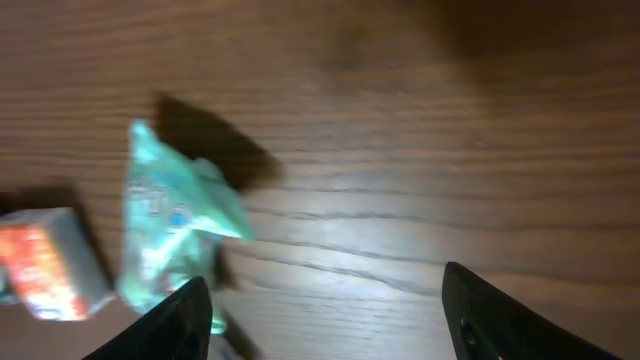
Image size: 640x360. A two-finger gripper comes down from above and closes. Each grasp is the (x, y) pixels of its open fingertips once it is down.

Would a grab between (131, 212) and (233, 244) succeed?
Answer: Yes

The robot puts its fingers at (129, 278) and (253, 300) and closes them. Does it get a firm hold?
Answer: No

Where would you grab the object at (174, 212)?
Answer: [[115, 224], [249, 243]]

